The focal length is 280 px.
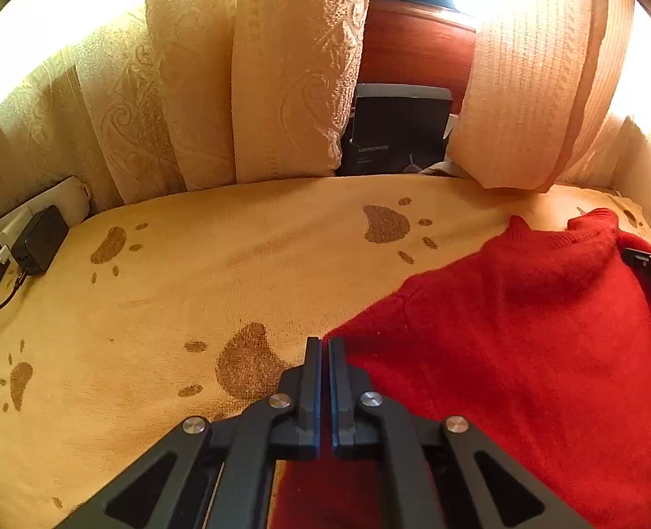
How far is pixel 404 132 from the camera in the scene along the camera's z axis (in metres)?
0.220

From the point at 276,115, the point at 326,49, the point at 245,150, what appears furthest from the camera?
the point at 245,150

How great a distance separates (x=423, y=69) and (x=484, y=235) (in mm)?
152

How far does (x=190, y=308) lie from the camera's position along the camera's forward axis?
0.152 m

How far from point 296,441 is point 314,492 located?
0.053 meters

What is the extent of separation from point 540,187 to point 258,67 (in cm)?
25.3

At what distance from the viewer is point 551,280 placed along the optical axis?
0.136 m

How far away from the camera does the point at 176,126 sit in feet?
0.536

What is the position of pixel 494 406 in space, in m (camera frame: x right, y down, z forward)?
(0.079, 0.065, 0.099)

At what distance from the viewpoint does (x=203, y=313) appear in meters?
0.150

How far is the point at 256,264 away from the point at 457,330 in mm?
125

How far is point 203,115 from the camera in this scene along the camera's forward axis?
16.2cm

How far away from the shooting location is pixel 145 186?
0.209 m

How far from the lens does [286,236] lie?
19.0 cm

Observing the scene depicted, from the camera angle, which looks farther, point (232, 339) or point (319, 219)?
point (319, 219)

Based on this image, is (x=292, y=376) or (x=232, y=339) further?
(x=232, y=339)

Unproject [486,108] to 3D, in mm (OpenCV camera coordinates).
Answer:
(115, -113, 151)

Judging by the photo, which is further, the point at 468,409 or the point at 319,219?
the point at 319,219

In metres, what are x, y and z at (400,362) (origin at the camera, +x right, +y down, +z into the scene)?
(0.035, 0.045, 0.119)

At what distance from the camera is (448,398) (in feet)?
0.349

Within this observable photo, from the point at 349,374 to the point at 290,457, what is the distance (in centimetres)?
3.6

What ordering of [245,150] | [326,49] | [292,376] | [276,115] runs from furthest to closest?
[245,150] > [276,115] > [326,49] > [292,376]

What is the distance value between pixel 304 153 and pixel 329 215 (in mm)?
55
